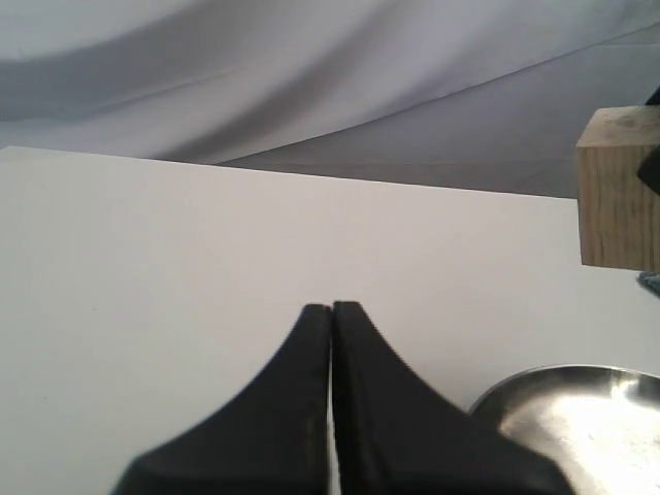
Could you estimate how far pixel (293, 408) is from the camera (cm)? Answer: 7.1 cm
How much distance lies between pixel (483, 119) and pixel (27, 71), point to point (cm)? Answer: 78.4 cm
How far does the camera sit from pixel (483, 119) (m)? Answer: 0.953 m
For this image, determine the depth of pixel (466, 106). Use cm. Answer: 93.7 cm
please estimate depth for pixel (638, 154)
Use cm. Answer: 19.4 cm
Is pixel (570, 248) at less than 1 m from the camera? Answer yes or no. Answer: yes
